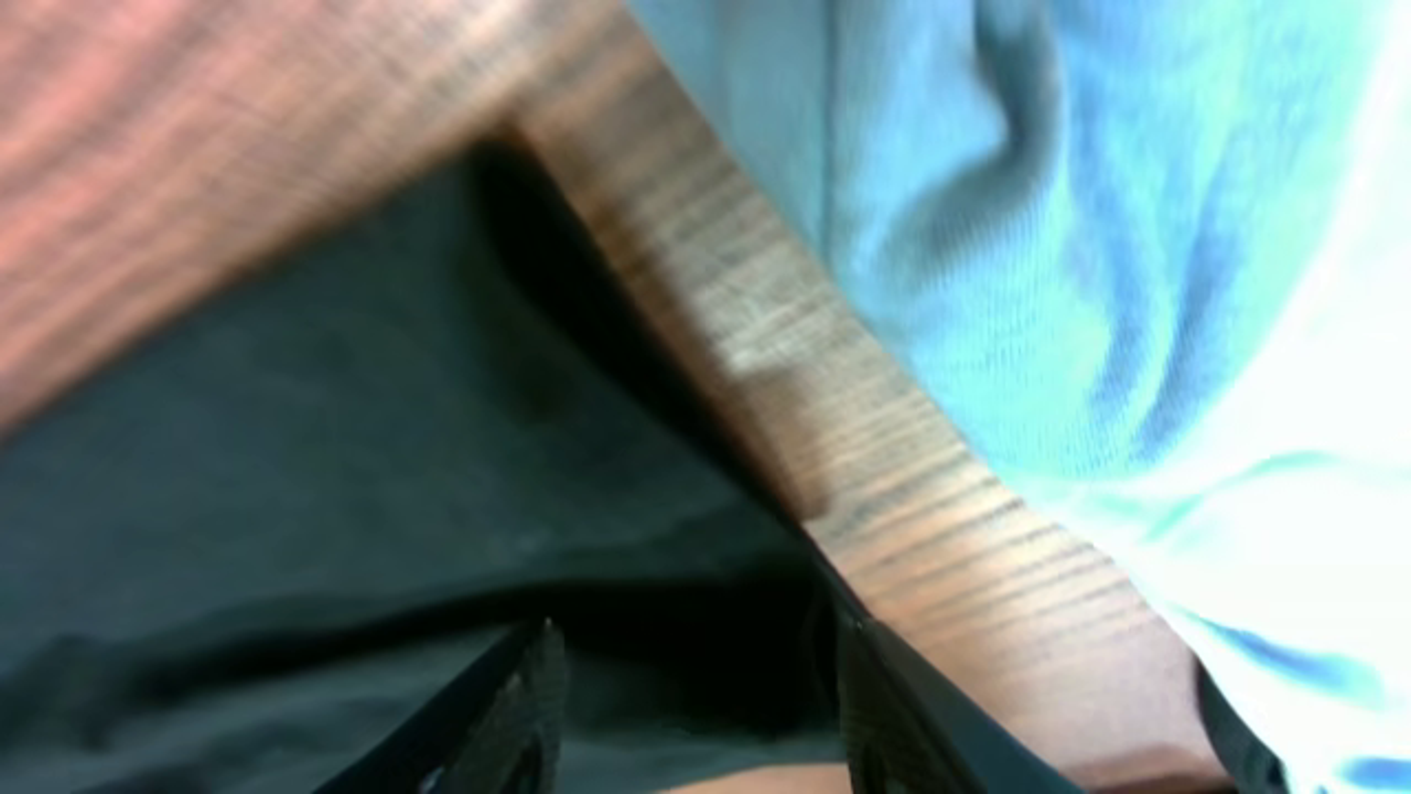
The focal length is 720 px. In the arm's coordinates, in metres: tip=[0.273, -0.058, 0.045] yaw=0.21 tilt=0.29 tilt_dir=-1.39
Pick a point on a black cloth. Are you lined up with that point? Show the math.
Black cloth: at (331, 486)
Going straight down, the gripper lands at: (702, 398)
Error right in the image ~ -0.078 m
Error up in the image ~ -0.026 m
Image right, in the arm's axes = (cos(yaw), sin(yaw)) = (cos(0.21), sin(0.21)) = (0.978, 0.208)
Image up, in the arm's axes = (-sin(yaw), cos(yaw)) = (-0.208, 0.978)
Move = error right * image right + error up * image up = -0.078 * (0.978, 0.208) + (-0.026) * (-0.208, 0.978) = (-0.071, -0.042) m
Goal = tip + move = (0.273, -0.058) + (-0.071, -0.042) = (0.202, -0.100) m
Distance to move = sqrt((-0.071)**2 + (-0.042)**2) = 0.082 m
Lined up (within 0.02 m)? 0.082 >= 0.02, so no
